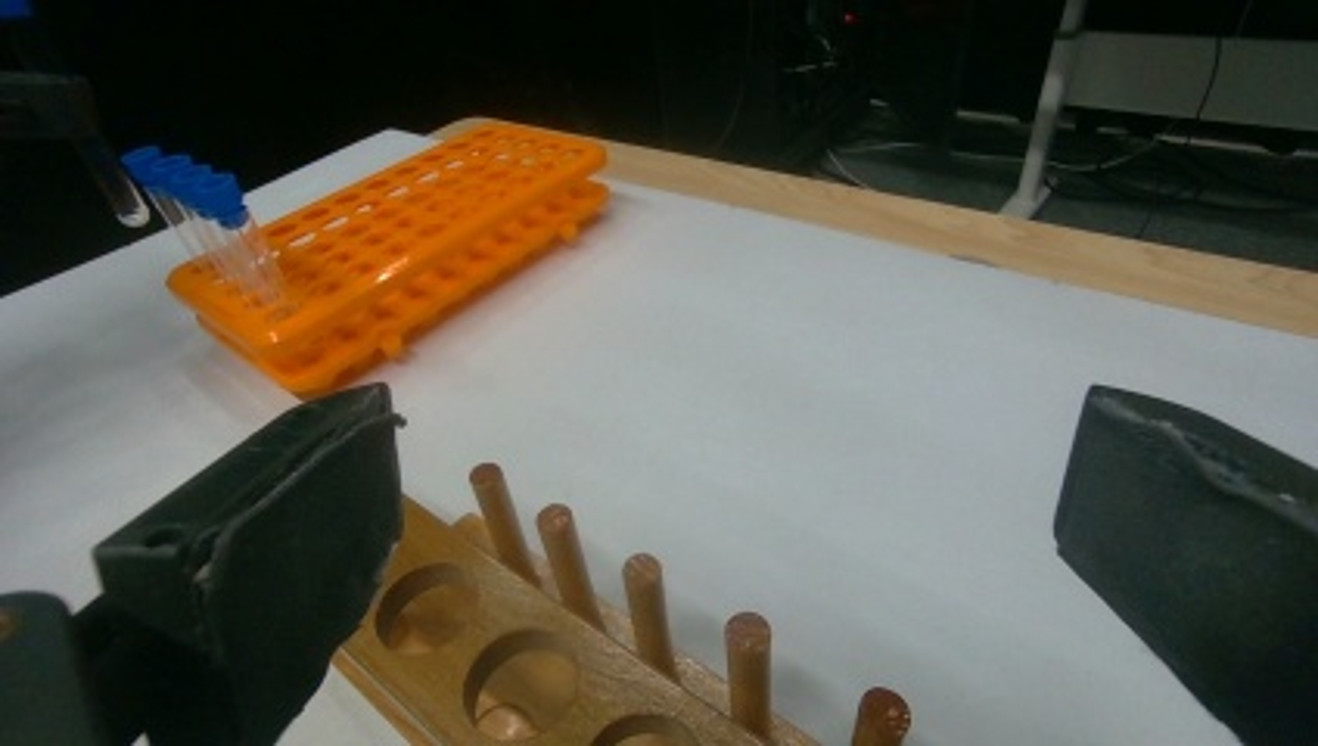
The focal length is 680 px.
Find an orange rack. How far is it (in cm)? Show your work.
Position in the image: (390, 250)
Edges: (226, 342), (602, 163)
Span in the image = sqrt((602 - 226)^2 + (342 - 163)^2) = 416 px
Actual span: about 23.6 cm
Distance from the camera = focal length * actual span / span in the image = 680 * 23.6 / 416 = 38.6 cm
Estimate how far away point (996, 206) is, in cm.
165.1
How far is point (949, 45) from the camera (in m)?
1.487
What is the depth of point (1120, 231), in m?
1.489
